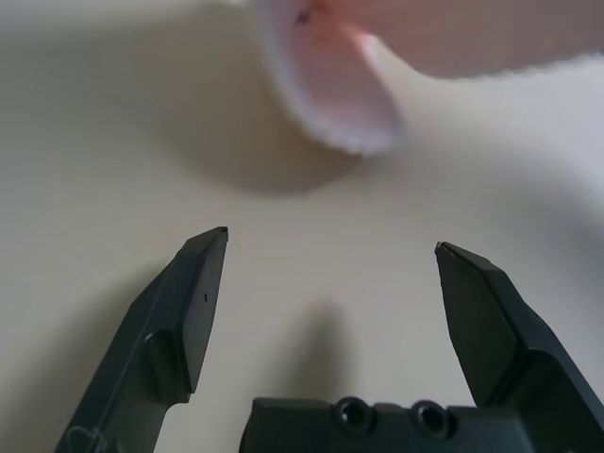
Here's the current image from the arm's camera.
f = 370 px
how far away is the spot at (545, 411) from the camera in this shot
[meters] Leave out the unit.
0.08
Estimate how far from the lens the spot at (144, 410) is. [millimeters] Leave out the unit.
75
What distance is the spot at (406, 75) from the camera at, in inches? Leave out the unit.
10
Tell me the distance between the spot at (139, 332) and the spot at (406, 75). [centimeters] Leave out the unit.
25
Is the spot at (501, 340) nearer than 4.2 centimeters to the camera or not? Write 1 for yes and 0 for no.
0
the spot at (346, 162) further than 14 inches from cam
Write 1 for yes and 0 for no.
0
